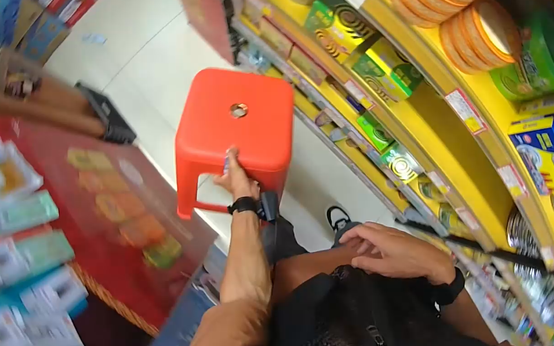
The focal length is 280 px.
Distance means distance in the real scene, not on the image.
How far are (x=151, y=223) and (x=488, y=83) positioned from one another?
0.965 m

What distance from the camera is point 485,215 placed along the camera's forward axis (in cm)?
63.3

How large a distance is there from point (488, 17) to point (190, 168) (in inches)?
27.29

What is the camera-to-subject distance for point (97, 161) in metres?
0.792

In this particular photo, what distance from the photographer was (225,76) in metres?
0.706

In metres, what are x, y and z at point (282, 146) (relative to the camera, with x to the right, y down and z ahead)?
(0.013, -0.063, 0.673)

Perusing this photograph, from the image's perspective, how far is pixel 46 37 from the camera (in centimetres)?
98.2

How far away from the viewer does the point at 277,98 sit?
710 mm

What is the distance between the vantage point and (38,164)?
532 mm

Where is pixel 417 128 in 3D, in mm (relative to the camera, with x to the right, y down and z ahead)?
(340, -101, 613)

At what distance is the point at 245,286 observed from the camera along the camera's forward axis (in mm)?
406

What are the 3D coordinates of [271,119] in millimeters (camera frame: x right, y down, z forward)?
(-14, -133, 688)

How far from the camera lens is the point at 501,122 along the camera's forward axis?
0.369 m

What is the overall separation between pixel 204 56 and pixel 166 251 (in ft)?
3.221

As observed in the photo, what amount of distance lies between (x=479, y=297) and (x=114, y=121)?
212.8 centimetres

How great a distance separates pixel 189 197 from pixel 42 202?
466 millimetres

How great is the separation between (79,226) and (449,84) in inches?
31.64

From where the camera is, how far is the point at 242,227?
512mm
